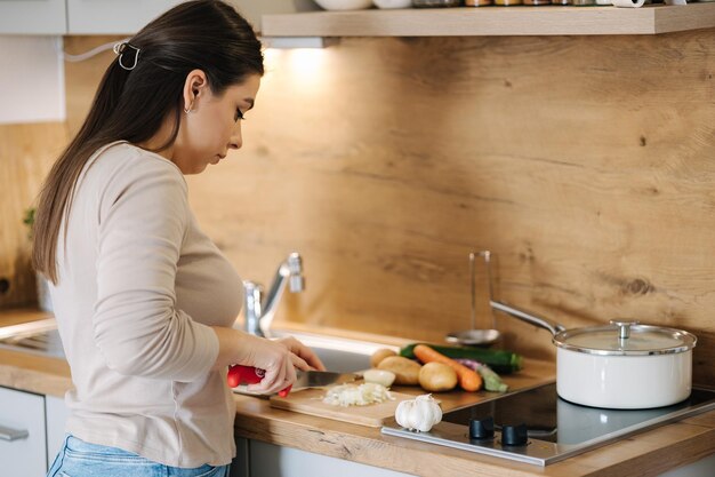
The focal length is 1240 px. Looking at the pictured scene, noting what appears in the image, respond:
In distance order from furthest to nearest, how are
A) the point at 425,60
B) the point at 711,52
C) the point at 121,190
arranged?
the point at 425,60
the point at 711,52
the point at 121,190

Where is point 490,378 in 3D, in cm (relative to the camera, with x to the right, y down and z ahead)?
(23, 24, 210)

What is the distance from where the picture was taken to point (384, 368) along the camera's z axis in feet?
7.09

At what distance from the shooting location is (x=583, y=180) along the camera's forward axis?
221cm

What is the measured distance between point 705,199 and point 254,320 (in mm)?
981

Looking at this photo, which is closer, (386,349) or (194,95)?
(194,95)

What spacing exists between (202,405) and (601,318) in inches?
31.4

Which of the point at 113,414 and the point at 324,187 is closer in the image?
the point at 113,414

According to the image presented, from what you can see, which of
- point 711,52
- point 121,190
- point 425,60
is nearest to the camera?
point 121,190

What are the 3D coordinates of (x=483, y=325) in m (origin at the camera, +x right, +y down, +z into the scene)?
(0.24, 0.17, 2.39)

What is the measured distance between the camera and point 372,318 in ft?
8.41

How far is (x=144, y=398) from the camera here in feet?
5.74

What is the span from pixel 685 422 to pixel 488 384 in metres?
0.35

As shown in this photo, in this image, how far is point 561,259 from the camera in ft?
7.44

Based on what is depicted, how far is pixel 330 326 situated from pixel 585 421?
2.78 ft

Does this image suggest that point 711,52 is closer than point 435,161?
Yes

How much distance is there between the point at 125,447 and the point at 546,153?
3.14 feet

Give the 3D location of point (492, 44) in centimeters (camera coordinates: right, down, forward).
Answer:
(25, -36, 230)

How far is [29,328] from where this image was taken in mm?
2658

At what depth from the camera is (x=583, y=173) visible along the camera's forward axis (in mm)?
2215

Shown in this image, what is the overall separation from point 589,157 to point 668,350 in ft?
1.41

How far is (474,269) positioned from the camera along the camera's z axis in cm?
238

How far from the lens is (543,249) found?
7.52 ft
